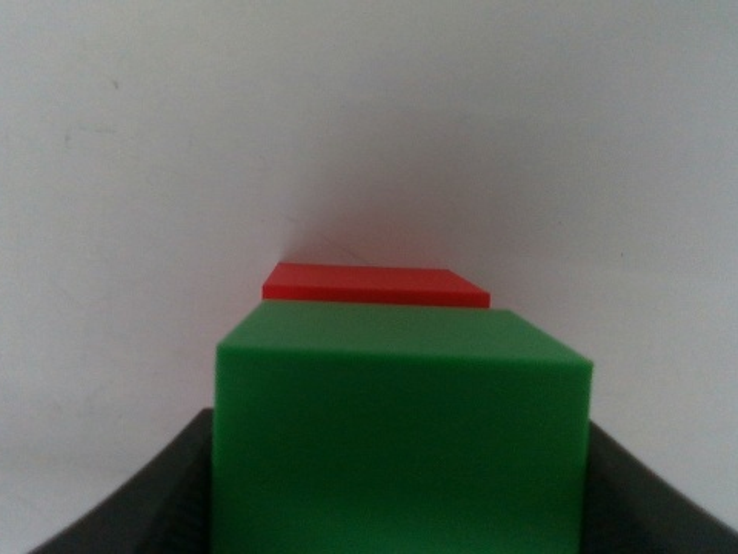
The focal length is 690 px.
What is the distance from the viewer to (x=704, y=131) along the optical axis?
0.193m

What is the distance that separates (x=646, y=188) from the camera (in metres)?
0.193

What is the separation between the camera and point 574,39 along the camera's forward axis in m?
0.189

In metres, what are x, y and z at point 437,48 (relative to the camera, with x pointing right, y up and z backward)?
(0.018, 0.061, -0.186)

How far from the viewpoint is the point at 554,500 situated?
0.095 meters

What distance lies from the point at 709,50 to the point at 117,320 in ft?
0.573

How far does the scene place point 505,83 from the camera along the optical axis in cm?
18.8

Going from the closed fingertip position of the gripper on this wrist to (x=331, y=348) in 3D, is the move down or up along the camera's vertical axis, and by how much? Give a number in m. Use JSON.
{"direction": "up", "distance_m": 0.023}

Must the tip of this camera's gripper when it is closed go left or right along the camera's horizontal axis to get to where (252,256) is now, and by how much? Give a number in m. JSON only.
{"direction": "left", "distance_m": 0.033}

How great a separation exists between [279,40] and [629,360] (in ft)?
0.423

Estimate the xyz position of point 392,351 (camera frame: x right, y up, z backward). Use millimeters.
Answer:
(3, -10, -91)

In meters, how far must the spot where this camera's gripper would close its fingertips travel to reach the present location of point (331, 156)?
0.094

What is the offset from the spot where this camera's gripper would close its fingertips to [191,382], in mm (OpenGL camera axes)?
(-51, 4, -69)

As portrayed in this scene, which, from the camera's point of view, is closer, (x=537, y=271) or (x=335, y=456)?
(x=335, y=456)

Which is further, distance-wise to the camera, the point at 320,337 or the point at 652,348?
the point at 652,348

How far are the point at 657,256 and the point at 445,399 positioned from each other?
0.128 meters

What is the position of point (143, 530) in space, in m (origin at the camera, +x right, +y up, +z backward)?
(-0.026, -0.029, -0.078)

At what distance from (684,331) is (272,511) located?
147 mm

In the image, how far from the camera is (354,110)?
0.186m

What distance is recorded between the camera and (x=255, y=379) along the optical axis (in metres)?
0.089

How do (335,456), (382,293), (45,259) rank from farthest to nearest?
(45,259) > (382,293) > (335,456)

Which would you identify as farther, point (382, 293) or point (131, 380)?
point (131, 380)

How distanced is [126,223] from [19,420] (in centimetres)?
6.1

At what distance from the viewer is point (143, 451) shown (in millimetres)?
189

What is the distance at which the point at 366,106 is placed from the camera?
18.6 cm

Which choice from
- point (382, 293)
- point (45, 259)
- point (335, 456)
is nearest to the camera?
point (335, 456)

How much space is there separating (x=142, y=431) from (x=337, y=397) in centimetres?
11.9
